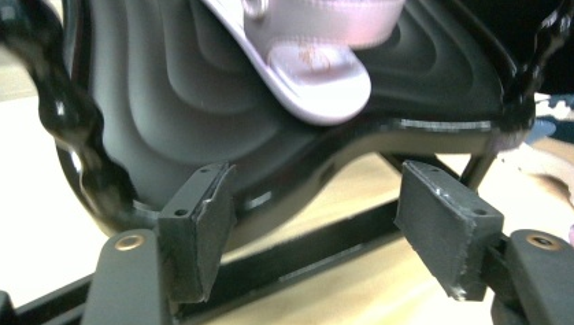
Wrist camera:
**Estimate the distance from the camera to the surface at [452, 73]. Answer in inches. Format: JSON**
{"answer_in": 7.9}

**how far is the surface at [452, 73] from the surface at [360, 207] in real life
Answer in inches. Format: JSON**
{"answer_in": 4.9}

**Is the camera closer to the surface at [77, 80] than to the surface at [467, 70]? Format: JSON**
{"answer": true}

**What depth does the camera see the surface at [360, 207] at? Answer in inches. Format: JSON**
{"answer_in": 10.0}

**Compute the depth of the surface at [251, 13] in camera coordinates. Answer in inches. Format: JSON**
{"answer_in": 5.5}

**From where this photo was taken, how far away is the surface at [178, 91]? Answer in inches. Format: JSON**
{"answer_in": 6.1}

